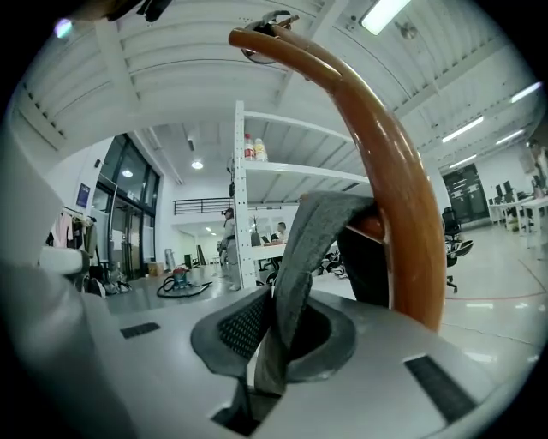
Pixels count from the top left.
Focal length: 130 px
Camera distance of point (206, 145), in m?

roughly 3.797 m

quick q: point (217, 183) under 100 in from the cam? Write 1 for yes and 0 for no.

0

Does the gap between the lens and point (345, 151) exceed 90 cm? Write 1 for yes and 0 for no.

1

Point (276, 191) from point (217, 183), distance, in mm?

roughly 5875 mm

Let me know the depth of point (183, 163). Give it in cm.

roughly 438.7 cm

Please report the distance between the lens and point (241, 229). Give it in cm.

roughly 51.8 cm

